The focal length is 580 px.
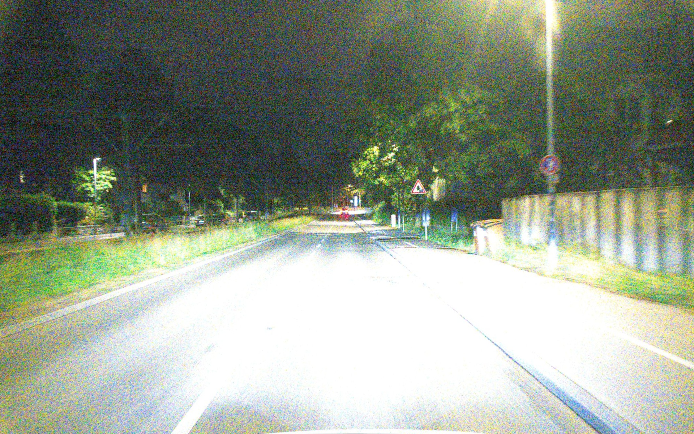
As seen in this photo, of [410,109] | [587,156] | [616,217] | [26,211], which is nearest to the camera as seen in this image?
[616,217]

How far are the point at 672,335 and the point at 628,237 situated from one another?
502cm

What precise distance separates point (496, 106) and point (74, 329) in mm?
22276

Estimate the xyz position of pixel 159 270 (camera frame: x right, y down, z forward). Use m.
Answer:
(-4.80, 1.35, 14.52)

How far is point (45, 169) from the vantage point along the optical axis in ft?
171

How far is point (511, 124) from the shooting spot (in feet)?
76.6

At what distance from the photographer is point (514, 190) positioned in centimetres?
2832

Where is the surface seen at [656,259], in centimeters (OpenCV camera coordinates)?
(543, 79, 1043)

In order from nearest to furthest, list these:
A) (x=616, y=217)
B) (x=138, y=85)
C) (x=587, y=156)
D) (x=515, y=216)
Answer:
(x=616, y=217), (x=515, y=216), (x=587, y=156), (x=138, y=85)

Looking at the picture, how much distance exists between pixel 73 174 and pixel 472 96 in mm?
42951

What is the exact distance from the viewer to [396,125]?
25190 mm

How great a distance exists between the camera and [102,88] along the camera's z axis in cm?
4096

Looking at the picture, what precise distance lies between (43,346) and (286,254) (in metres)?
16.0

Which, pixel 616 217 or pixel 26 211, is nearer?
pixel 616 217

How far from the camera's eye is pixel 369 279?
45.4 feet

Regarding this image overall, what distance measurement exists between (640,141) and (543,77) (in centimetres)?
795

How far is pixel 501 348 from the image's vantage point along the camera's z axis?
6.74 metres

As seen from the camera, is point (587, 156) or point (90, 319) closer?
point (90, 319)

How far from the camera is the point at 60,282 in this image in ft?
33.4

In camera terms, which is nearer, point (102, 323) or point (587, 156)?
point (102, 323)

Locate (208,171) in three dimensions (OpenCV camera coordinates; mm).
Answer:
(-15249, -4154, 61484)

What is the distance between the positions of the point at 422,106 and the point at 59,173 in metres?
38.9

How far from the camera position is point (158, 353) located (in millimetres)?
6448
